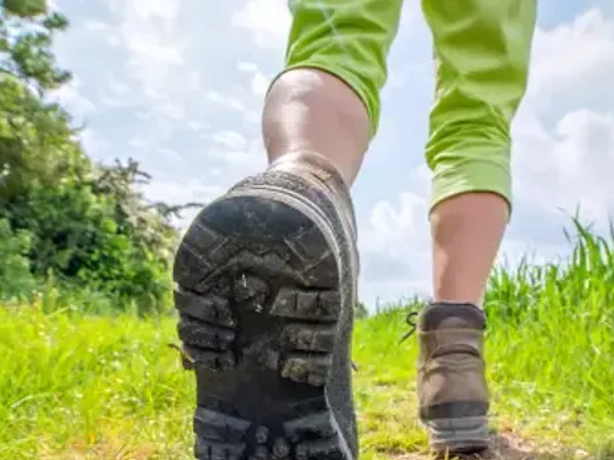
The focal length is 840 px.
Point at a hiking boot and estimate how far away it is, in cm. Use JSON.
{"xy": [274, 340], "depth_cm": 55.3}
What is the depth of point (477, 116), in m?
0.885
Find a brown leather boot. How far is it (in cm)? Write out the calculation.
Location: (453, 378)
Opposite edges: (447, 304), (459, 454)
Span in pixels = sqrt((459 - 447)^2 + (454 - 304)^2) = 150 px
True span ≈ 15.6 cm
Depth = focal length * true span / span in pixels = 840 * 15.6 / 150 = 87.4 cm
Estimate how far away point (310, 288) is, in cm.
54.0
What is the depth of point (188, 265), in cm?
54.4
